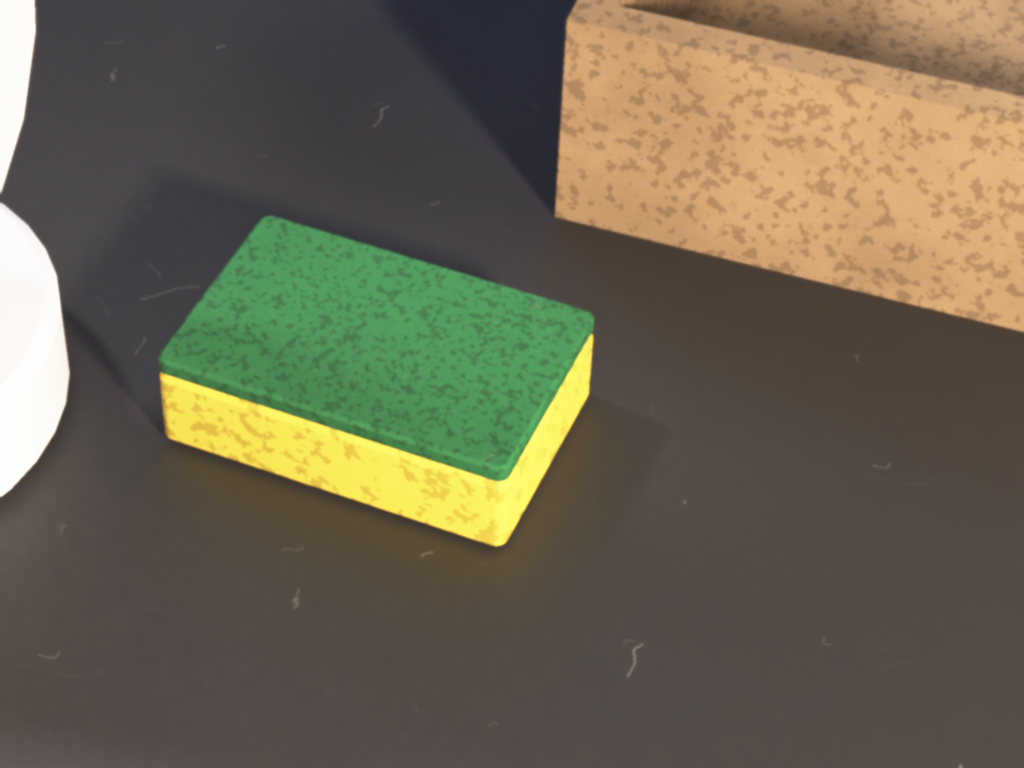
Operator: Need depth of the sponge @ (378,378) from the camera. A rough figure will do.
Robot: ~65 centimeters
Operator: Say which is nearer to the lens: the point at (128,126) or the point at (221,420).
Robot: the point at (221,420)
Operator: Which one is closer to the lens, the point at (791,459) or the point at (514,103), in this image?
Robot: the point at (791,459)
Operator: Estimate how far from the lens the point at (891,258) is. A rough figure will do.
Robot: ~72 centimeters
